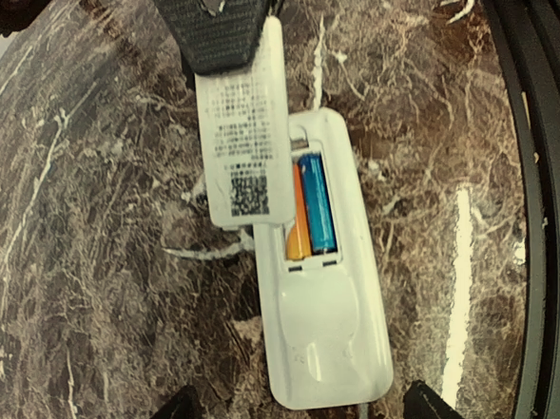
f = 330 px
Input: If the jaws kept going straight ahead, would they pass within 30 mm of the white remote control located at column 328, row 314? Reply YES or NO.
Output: YES
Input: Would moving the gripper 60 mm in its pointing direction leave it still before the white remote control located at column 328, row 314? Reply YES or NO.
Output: NO
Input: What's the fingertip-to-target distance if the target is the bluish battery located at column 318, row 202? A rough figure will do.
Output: Roughly 77 mm
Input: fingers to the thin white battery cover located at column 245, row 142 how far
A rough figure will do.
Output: Roughly 78 mm
